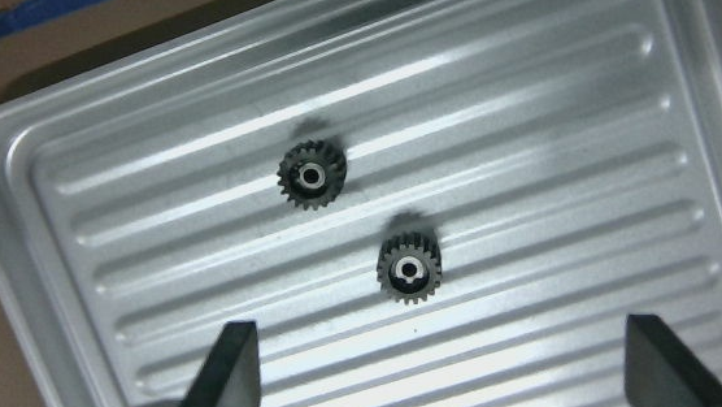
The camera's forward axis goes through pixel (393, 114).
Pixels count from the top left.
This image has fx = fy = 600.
1. Where in 3D space is the small black toothed gear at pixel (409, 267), relative to the camera? Use the camera axes x right, y down, z forward and give the answer in cm.
(0.5, 5.0, 19.7)
